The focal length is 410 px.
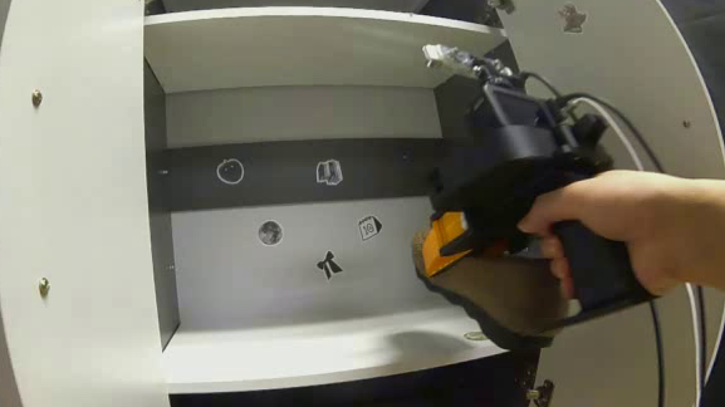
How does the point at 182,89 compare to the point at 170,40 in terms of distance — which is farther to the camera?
the point at 182,89

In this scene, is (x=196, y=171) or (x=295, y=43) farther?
(x=196, y=171)

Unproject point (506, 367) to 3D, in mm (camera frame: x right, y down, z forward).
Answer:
(233, 257, 528)

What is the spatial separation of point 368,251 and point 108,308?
0.503 metres

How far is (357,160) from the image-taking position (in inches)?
27.14

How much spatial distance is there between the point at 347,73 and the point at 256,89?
0.157 metres

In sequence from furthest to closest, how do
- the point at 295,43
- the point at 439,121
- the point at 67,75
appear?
the point at 439,121 → the point at 295,43 → the point at 67,75

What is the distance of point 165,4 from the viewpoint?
55.1 centimetres

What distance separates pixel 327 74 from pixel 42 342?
0.604 metres

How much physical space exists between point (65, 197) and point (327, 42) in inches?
17.33

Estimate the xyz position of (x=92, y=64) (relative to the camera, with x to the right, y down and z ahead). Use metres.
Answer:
(-0.169, -0.114, 0.210)

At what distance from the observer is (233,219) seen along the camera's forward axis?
617 mm

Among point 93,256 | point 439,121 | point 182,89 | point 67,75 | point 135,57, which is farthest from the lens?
point 439,121

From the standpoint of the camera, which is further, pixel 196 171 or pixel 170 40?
pixel 196 171

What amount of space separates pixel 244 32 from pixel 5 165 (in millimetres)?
408

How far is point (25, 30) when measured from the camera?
0.391 feet

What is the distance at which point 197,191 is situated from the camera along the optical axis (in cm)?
60.1

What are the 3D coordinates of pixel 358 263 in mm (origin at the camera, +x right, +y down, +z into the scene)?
(-4, 113, 676)

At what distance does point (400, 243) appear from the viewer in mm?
701

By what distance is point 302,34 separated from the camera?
18.88 inches

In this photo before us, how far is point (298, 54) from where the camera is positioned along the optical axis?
1.766 feet

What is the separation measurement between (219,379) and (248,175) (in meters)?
0.384

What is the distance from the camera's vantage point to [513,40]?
0.496 metres
